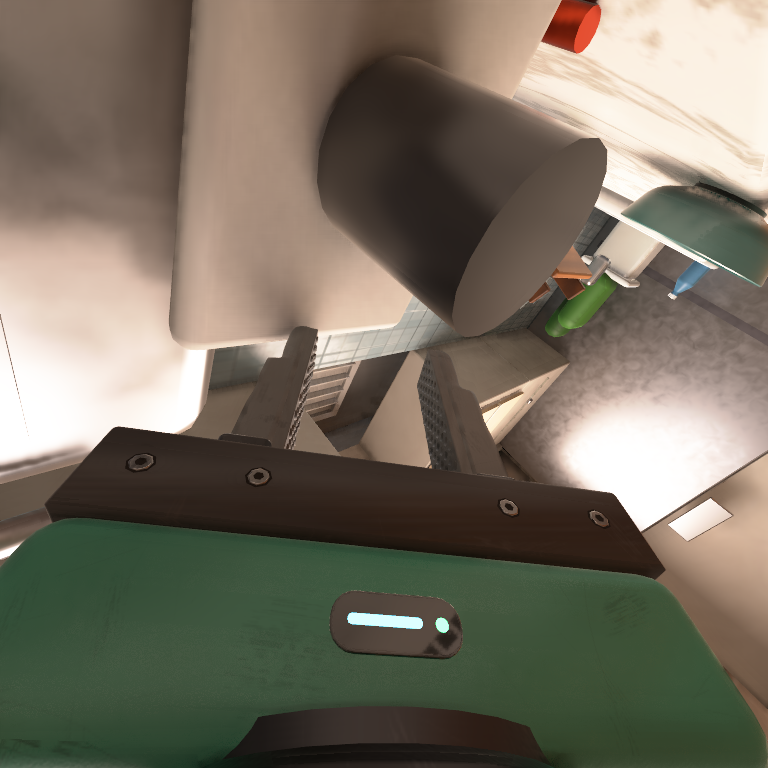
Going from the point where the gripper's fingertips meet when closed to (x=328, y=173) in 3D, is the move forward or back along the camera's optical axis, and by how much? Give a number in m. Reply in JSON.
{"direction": "back", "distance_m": 0.056}

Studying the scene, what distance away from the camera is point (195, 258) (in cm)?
11.1

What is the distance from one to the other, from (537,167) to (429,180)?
23 mm

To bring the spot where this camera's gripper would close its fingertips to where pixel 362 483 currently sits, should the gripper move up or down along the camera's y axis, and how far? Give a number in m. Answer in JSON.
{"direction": "down", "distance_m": 0.031}

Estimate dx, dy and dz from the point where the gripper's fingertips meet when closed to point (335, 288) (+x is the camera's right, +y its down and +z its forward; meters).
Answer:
(-0.014, -0.029, -0.010)

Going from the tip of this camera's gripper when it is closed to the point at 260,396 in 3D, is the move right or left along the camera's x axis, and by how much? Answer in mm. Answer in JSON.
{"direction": "left", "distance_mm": 30}

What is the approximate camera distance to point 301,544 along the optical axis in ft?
0.198

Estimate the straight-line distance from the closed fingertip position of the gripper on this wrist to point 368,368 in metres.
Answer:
2.129

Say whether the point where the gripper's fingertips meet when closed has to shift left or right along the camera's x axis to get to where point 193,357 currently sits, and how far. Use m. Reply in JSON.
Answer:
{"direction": "left", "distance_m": 0.084}

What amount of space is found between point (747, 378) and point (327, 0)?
259.5 cm

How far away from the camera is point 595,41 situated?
194 millimetres

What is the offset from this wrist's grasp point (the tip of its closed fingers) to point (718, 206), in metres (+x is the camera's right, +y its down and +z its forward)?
(0.327, -0.159, 0.190)

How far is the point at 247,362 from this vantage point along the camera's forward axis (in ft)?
3.508

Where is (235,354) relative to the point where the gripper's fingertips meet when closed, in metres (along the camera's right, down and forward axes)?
(-0.402, -0.070, 0.854)

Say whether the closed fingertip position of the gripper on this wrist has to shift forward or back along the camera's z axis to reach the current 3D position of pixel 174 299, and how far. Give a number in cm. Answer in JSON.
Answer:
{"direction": "back", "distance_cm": 4.4}

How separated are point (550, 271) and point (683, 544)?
10.361 feet

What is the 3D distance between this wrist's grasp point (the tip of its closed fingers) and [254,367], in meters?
1.013

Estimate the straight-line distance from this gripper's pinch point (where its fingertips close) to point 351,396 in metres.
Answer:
2.245

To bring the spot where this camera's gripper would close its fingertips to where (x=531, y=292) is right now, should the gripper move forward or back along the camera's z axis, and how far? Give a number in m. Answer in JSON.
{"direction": "back", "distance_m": 0.042}

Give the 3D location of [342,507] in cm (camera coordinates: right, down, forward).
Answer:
(-0.8, 2.3, 6.8)
